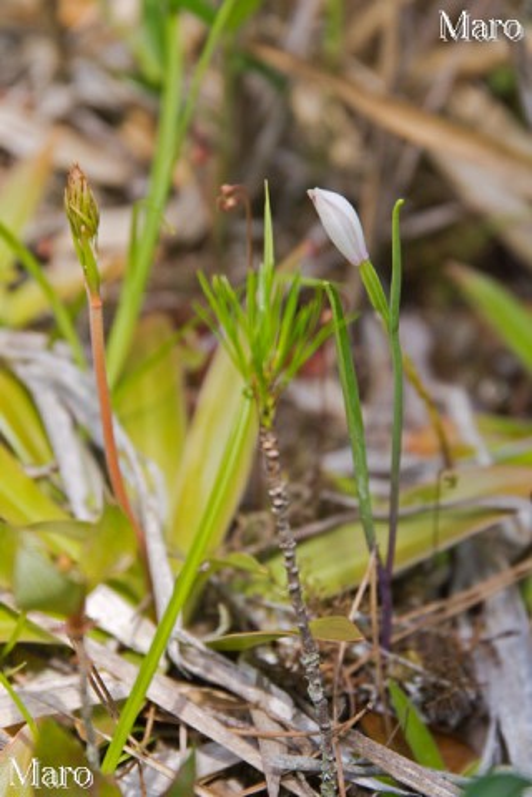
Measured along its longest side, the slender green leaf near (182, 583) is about 82mm.
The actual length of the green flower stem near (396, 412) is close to 93mm.
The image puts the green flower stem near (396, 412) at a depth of 310mm.
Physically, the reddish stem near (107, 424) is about 64mm in length.
